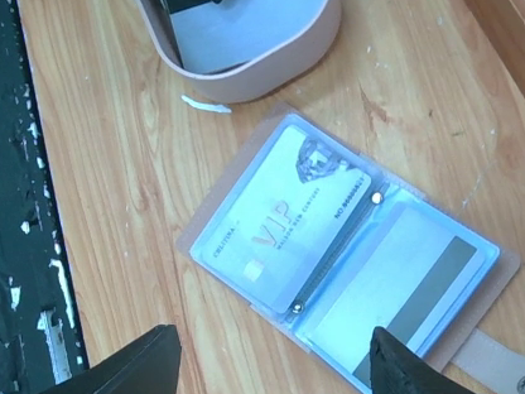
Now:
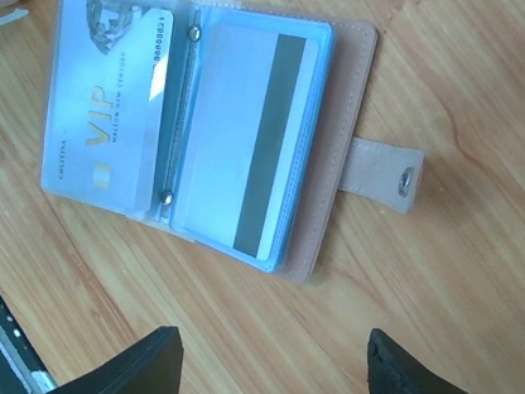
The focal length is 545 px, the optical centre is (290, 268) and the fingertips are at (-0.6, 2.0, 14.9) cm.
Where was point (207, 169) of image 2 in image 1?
[353, 303]
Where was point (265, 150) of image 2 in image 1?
[410, 312]
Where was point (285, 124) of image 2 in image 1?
[437, 300]
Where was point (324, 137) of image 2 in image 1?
[455, 318]
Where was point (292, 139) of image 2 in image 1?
[439, 313]
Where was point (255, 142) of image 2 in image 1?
[405, 302]
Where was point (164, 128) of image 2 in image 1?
[325, 256]
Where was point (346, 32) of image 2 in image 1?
[503, 256]
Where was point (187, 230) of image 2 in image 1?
[311, 342]
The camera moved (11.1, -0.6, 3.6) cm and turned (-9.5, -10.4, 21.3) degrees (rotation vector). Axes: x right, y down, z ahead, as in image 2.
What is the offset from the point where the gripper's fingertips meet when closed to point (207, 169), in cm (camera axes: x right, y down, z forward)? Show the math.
In image 1: (353, 303)
Lens distortion: small
Corrected for the turn = (353, 303) rotated by (9.5, 10.4, -21.3) degrees = (447, 168)
Disparity in x = 447 − 207 = 240 px
Pixels from centre = 447 − 290 = 157 px
Depth = (focal length × move right − pixels from centre × move ahead) / disparity = (545 × 11.1 − 157 × 3.6) / 240 = (6049.5 − 565.2) / 240 = 5484.3 / 240 = 22.9 cm
Right of the camera = (x − centre x) × depth / focal length = (207 − 290) × 22.9 / 545 = -3.5 cm
Down from the camera = (y − centre y) × depth / focal length = (169 − 268) × 22.9 / 545 = -4.2 cm
Offset = (right, down, depth) − fingertips = (-3.5, -4.2, 22.9) − (-0.6, 2.0, 14.9) = (-2.9, -6.2, 8.0) cm
Is that point where the fingertips would close? no
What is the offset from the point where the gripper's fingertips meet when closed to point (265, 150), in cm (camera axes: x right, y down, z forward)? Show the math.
In image 1: (410, 312)
Lens distortion: small
Corrected for the turn = (410, 312) rotated by (9.5, 10.4, -21.3) degrees = (510, 154)
Disparity in x = 510 − 265 = 245 px
Pixels from centre = 510 − 290 = 220 px
Depth = (focal length × move right − pixels from centre × move ahead) / disparity = (545 × 11.1 − 220 × 3.6) / 245 = (6049.5 − 792) / 245 = 5257.5 / 245 = 21.5 cm
Right of the camera = (x − centre x) × depth / focal length = (265 − 290) × 21.5 / 545 = -1.0 cm
Down from the camera = (y − centre y) × depth / focal length = (150 − 268) × 21.5 / 545 = -4.7 cm
Offset = (right, down, depth) − fingertips = (-1.0, -4.7, 21.5) − (-0.6, 2.0, 14.9) = (-0.4, -6.7, 6.6) cm
Is that point where the fingertips would close? no
